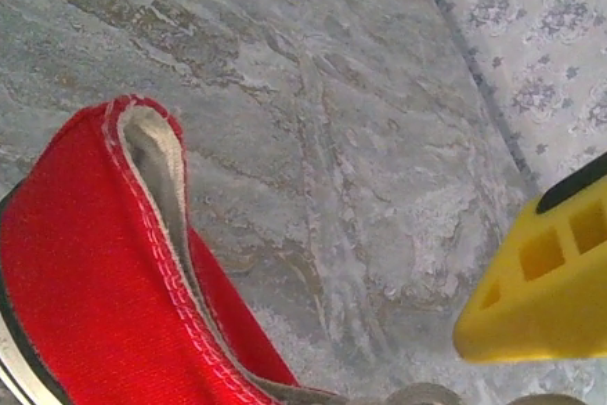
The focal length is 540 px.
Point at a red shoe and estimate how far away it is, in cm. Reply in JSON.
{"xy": [104, 311], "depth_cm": 12.5}
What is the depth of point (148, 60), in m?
0.235
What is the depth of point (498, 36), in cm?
63.8
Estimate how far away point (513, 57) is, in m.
0.633
